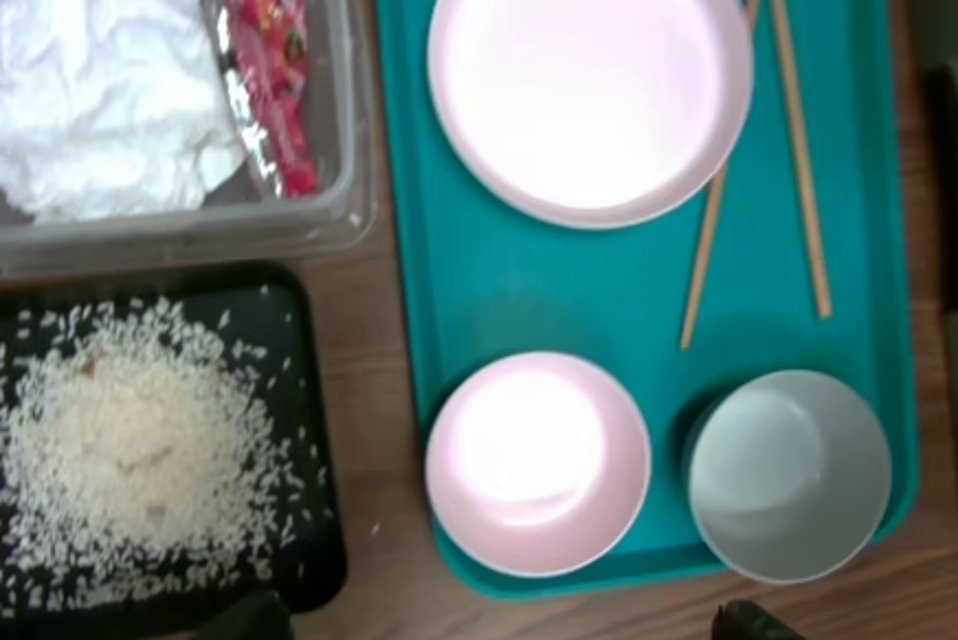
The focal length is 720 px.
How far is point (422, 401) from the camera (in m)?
0.403
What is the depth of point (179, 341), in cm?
39.8
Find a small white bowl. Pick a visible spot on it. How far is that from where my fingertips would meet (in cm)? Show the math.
Where the fingertips would meet: at (498, 629), depth ≈ 9.5 cm
Small white bowl: at (789, 447), depth ≈ 44.2 cm
Forward = object depth − fingertip depth = 44.2 − 9.5 = 34.7 cm
Right of the fingertips ≈ 17.8 cm
Down from the fingertips ≈ 1.1 cm
Total distance = √(forward² + right² + down²) = √(34.7² + 17.8² + 1.1²) = 39.0 cm
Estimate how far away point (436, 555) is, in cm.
42.5
